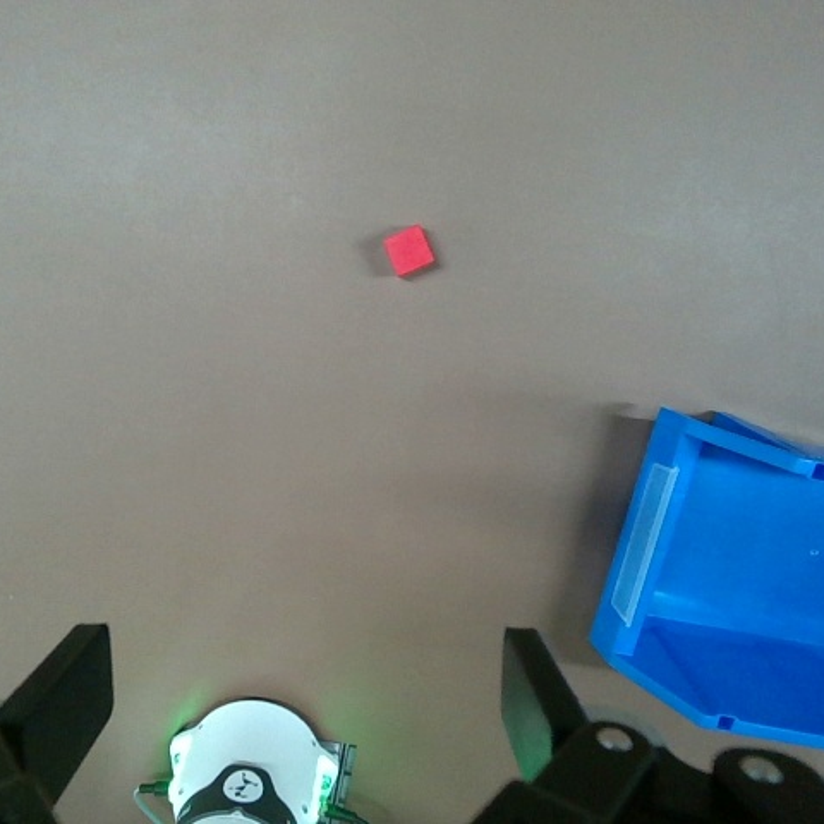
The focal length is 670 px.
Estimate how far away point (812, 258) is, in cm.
57.9
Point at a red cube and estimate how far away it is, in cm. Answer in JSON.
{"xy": [407, 248], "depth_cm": 57.6}
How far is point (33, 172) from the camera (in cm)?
59.4
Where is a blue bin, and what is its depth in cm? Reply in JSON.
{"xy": [747, 608], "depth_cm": 65.9}
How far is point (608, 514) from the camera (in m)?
0.641
